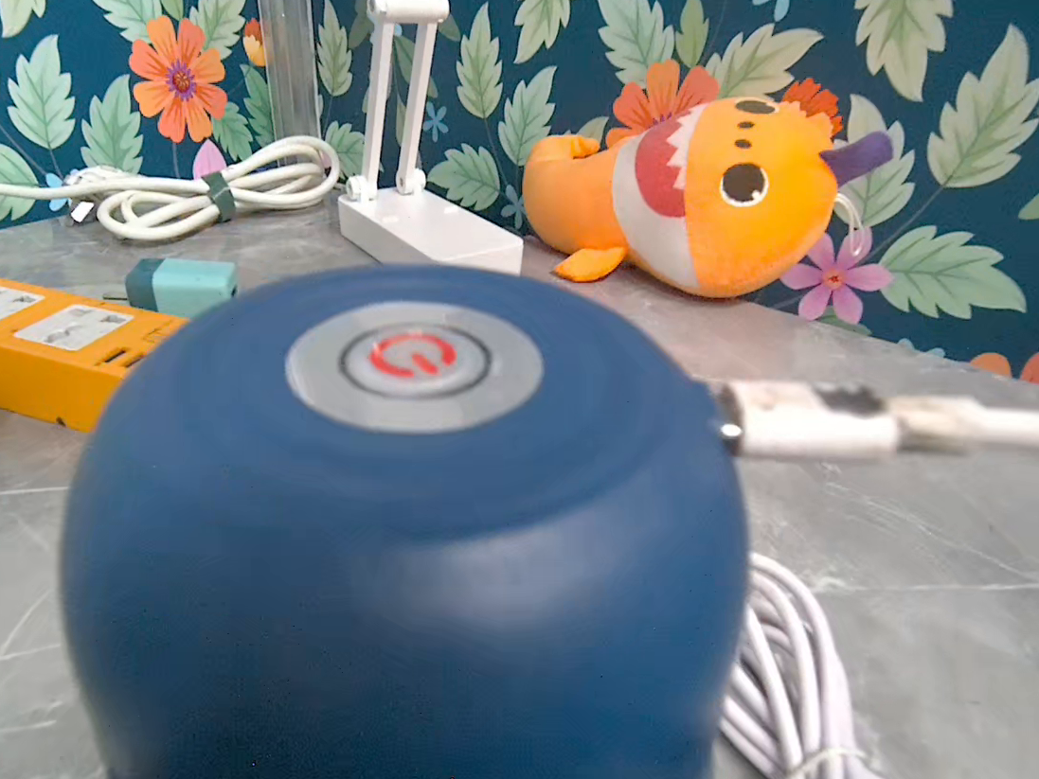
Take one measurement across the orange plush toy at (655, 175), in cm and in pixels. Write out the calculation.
Actual size ≈ 20.3 cm
Edge pixels: (529, 160), (834, 197)
Size in pixels = √((834 - 529)² + (197 - 160)²) = 307 px
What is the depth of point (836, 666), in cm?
17.2
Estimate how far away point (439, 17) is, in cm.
37.6
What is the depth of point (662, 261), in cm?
38.0
